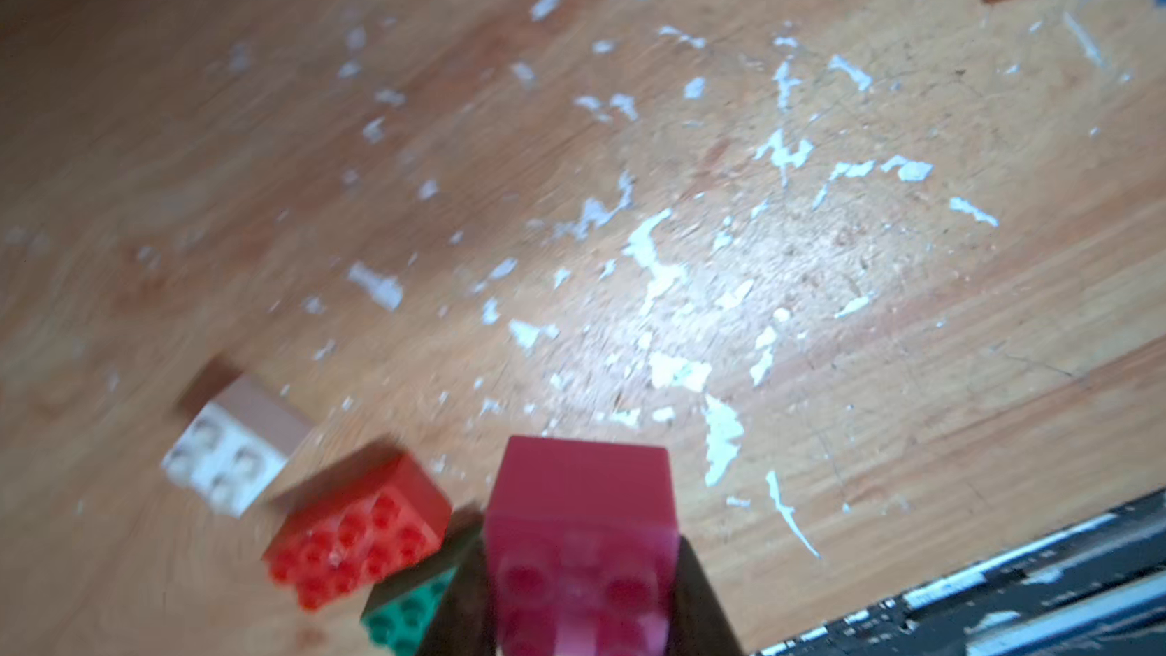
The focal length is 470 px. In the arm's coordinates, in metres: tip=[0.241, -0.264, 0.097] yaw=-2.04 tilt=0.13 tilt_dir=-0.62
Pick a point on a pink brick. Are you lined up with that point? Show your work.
Pink brick: pixel (580, 544)
Where the gripper would land: (572, 560)
Error right in the image ≈ 0.002 m
Error up in the image ≈ 0.014 m
Image right, in the arm's axes = (cos(yaw), sin(yaw)) = (cos(-2.04), sin(-2.04)) = (-0.452, -0.892)
Image up, in the arm's axes = (-sin(yaw), cos(yaw)) = (0.892, -0.452)
Move = error right × image right + error up × image up = 0.002 × (-0.452, -0.892) + 0.014 × (0.892, -0.452) = (0.012, -0.008) m
Goal = tip + move = (0.241, -0.264) + (0.012, -0.008) = (0.253, -0.272) m
Distance to move = √(0.012² + (-0.008)²) = 0.014 m
Lined up (within 0.02 m)? 0.014 < 0.02, so yes
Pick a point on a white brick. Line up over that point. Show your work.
White brick: pixel (226, 454)
Where the gripper would land: (572, 560)
Error right in the image ≈ -0.117 m
Error up in the image ≈ -0.023 m (measured in the arm's xy plane; from this camera angle, the point appears above the landing spot)
Image right, in the arm's axes = (cos(yaw), sin(yaw)) = (cos(-2.04), sin(-2.04)) = (-0.452, -0.892)
Image up, in the arm's axes = (-sin(yaw), cos(yaw)) = (0.892, -0.452)
Move = error right × image right + error up × image up = -0.117 × (-0.452, -0.892) + (-0.023) × (0.892, -0.452) = (0.032, 0.115) m
Goal = tip + move = (0.241, -0.264) + (0.032, 0.115) = (0.273, -0.149) m
Distance to move = √(0.032² + 0.115²) = 0.119 m
Lined up before the move (within 0.02 m)? 0.119 ≥ 0.02, so no
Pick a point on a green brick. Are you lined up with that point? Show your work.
Green brick: pixel (408, 613)
Where the gripper would land: (572, 560)
Error right in the image ≈ -0.064 m
Error up in the image ≈ -0.095 m
Image right, in the arm's axes = (cos(yaw), sin(yaw)) = (cos(-2.04), sin(-2.04)) = (-0.452, -0.892)
Image up, in the arm's axes = (-sin(yaw), cos(yaw)) = (0.892, -0.452)
Move = error right × image right + error up × image up = -0.064 × (-0.452, -0.892) + (-0.095) × (0.892, -0.452) = (-0.056, 0.100) m
Goal = tip + move = (0.241, -0.264) + (-0.056, 0.100) = (0.185, -0.164) m
Distance to move = √((-0.056)² + 0.100²) = 0.115 m
Lined up (within 0.02 m)? 0.115 ≥ 0.02, so no
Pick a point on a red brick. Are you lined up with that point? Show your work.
Red brick: pixel (358, 533)
Where the gripper would land: (572, 560)
Error right in the image ≈ -0.077 m
Error up in the image ≈ -0.056 m (measured in the arm's xy plane; from this camera angle, the point appears above the landing spot)
Image right, in the arm's axes = (cos(yaw), sin(yaw)) = (cos(-2.04), sin(-2.04)) = (-0.452, -0.892)
Image up, in the arm's axes = (-sin(yaw), cos(yaw)) = (0.892, -0.452)
Move = error right × image right + error up × image up = -0.077 × (-0.452, -0.892) + (-0.056) × (0.892, -0.452) = (-0.015, 0.094) m
Goal = tip + move = (0.241, -0.264) + (-0.015, 0.094) = (0.226, -0.170) m
Distance to move = √((-0.015)² + 0.094²) = 0.095 m
Lined up (within 0.02 m)? 0.095 ≥ 0.02, so no
